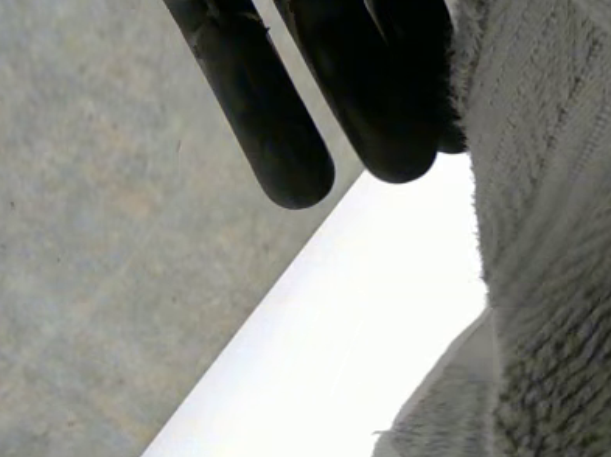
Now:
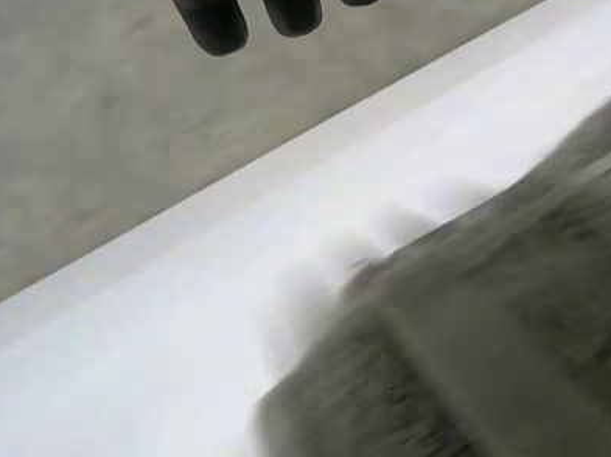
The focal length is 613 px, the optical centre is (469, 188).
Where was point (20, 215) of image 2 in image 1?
[223, 262]
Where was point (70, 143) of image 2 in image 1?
[238, 192]
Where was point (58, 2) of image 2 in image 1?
[189, 83]
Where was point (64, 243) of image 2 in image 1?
[261, 273]
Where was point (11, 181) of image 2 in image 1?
[207, 237]
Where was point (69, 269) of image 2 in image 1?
[275, 290]
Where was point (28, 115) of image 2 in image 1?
[201, 181]
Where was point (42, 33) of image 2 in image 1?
[187, 112]
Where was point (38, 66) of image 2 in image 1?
[193, 140]
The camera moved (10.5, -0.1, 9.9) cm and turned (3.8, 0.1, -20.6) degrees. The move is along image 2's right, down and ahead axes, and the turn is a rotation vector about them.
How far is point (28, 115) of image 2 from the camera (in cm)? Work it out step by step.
In image 1: (201, 181)
Lens distortion: small
Corrected for the turn = (201, 181) rotated by (-3.8, -0.1, 20.6) degrees = (213, 127)
Shift in x = 213 - 28 = 185 px
Pixels from centre = 213 - 469 = -256 px
Depth = (focal length · move right - pixels from centre · move ahead) / shift = (613 · 10.5 - (-256) · 9.9) / 185 = (6436.5 - (-2534.4)) / 185 = 8970.9 / 185 = 48.5 cm
